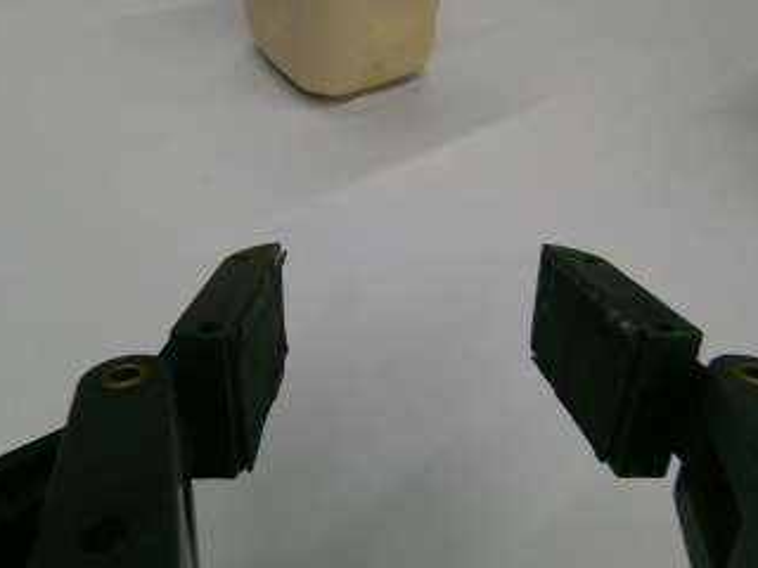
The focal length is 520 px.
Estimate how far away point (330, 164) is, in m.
0.23
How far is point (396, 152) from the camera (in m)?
0.24
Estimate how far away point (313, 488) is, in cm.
14.8
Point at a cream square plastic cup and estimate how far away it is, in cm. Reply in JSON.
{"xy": [344, 43], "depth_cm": 23.1}
